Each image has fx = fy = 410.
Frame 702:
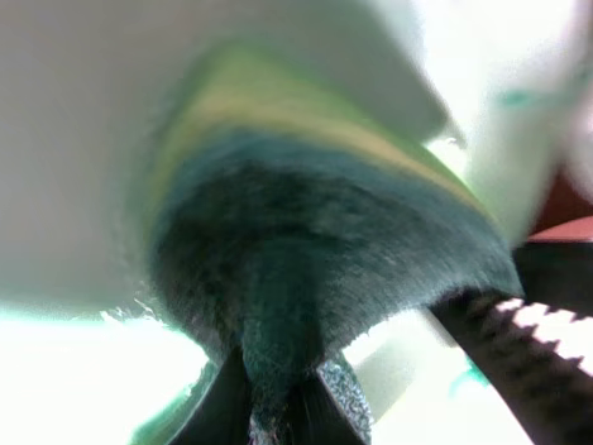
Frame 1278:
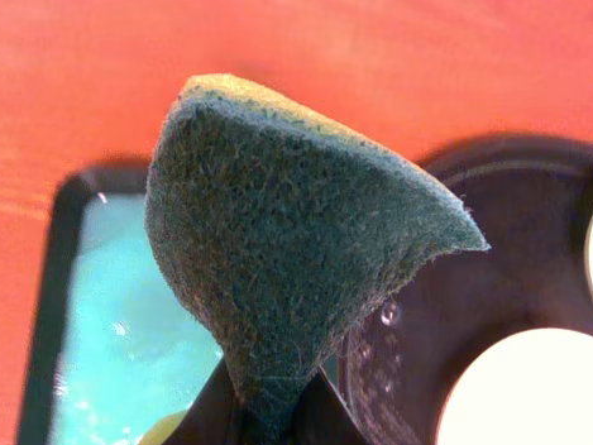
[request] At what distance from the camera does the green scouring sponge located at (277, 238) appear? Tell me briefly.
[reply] Maybe 6.4 cm.
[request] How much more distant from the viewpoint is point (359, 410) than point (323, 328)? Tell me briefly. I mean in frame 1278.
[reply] 21.6 cm more distance.
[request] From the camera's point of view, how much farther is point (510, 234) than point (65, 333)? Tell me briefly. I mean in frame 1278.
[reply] 7.1 cm, approximately.
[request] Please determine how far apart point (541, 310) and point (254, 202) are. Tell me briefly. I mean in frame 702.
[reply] Estimated: 8.0 cm.
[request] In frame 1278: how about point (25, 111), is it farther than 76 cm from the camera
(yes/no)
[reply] No
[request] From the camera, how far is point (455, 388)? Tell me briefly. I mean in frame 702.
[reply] It's about 16.2 cm away.
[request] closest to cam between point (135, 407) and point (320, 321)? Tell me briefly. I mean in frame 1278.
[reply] point (320, 321)
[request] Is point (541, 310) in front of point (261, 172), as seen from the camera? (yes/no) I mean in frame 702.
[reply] No
